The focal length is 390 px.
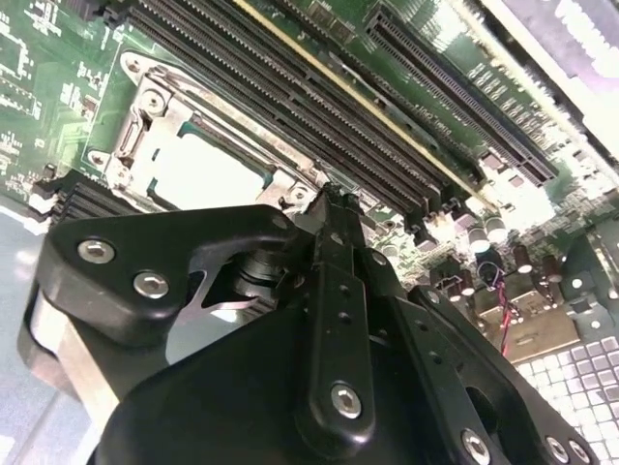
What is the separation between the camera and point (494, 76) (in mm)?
128

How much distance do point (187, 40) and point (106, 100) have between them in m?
0.048

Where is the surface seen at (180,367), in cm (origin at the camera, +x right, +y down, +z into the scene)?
(-2.1, 2.2, 6.3)

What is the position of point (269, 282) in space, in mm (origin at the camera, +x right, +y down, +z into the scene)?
(-11, 15, 112)

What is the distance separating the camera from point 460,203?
0.150 meters

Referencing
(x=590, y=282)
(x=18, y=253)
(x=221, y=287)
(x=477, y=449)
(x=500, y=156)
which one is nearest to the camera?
(x=477, y=449)

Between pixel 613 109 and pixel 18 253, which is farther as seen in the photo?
pixel 18 253

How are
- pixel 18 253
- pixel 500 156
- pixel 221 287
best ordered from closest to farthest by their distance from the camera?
1. pixel 221 287
2. pixel 500 156
3. pixel 18 253

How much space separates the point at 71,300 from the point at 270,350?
37 millimetres

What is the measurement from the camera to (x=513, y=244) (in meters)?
0.179

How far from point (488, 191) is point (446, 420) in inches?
3.88

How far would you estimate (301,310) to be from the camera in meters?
0.087

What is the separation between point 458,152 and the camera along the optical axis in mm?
149

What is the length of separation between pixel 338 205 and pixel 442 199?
0.142 feet

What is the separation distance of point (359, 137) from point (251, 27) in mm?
54

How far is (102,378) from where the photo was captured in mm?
63

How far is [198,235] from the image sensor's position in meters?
0.089

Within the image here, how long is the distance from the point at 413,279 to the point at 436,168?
7.6cm

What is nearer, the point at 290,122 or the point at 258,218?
the point at 258,218

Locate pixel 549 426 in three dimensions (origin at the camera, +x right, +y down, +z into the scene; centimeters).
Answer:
(5.1, 4.1, 8.0)

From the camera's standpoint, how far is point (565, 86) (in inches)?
2.43

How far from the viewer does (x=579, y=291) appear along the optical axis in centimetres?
17.6

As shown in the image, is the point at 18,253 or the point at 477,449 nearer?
the point at 477,449
